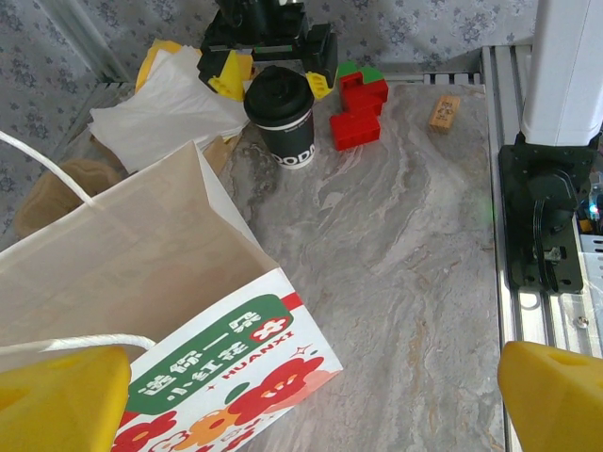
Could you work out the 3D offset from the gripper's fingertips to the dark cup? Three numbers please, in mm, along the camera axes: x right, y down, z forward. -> (-34, -190, 352)
